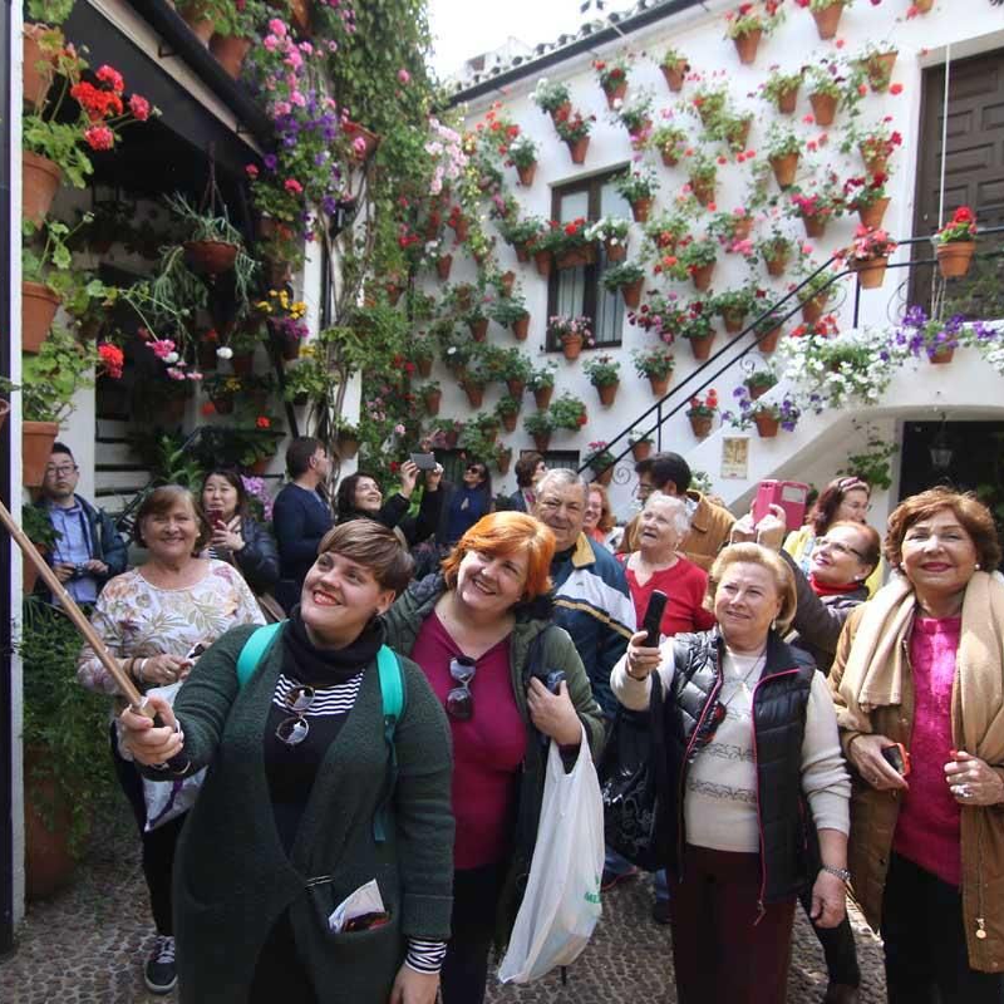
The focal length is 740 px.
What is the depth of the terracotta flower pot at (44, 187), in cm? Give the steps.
Endpoints: (34, 152), (34, 225)
Actual span ≈ 30.4 cm
Span in the image = 225 − 152 = 73 px
Depth = focal length × actual span ÷ span in the image = 740 × 30.4 ÷ 73 = 308.2 cm
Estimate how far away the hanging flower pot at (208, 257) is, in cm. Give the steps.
Endpoints: (186, 252), (239, 252)
Actual span ≈ 35.7 cm
Span in the image = 239 − 186 = 53 px
Depth = focal length × actual span ÷ span in the image = 740 × 35.7 ÷ 53 = 498.5 cm
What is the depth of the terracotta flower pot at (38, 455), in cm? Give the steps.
Endpoints: (40, 421), (37, 488)
Actual span ≈ 28.7 cm
Span in the image = √((40 − 37)² + (488 − 421)²) = 67 px
Depth = focal length × actual span ÷ span in the image = 740 × 28.7 ÷ 67 = 317.0 cm
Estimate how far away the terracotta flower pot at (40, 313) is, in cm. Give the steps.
Endpoints: (34, 282), (34, 354)
Actual span ≈ 30.3 cm
Span in the image = 354 − 282 = 72 px
Depth = focal length × actual span ÷ span in the image = 740 × 30.3 ÷ 72 = 311.4 cm
